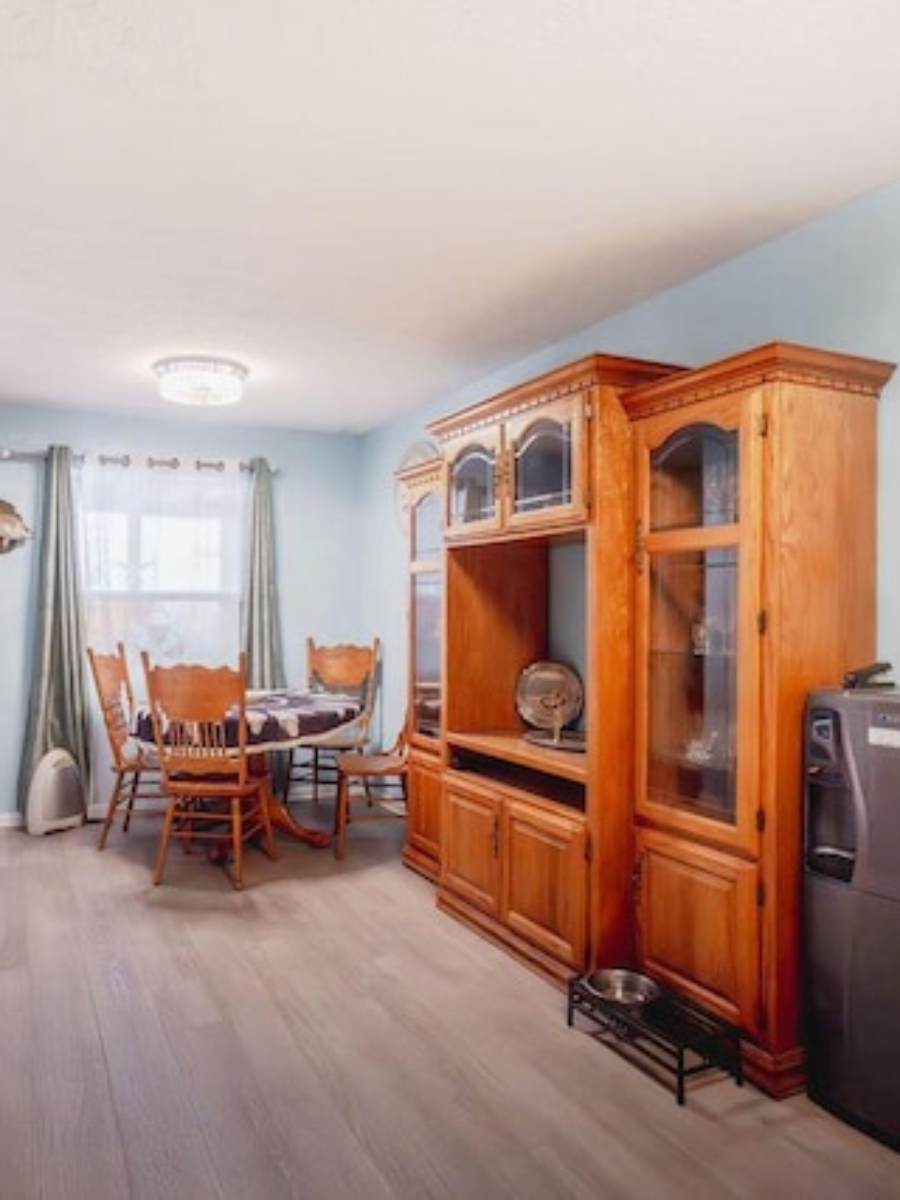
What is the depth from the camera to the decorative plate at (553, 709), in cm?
351.0
